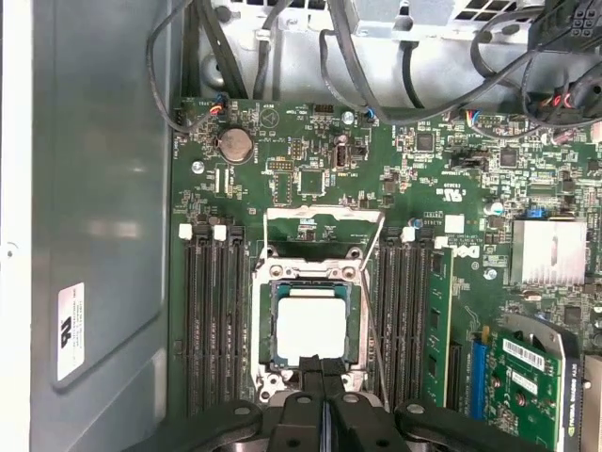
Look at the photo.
How wide do my fingers need to spread to hold the heat sink?
(A) 4.7 centimeters
(B) 9.1 centimeters
A
I want to know how far the graphics card at (536,372) is from the cpu at (312,325).
(A) 3.4 centimeters
(B) 8.1 centimeters
(C) 5.3 centimeters
(D) 12.6 centimeters
D
Which is the closer of the two, the heat sink or the graphics card?
(A) the heat sink
(B) the graphics card
B
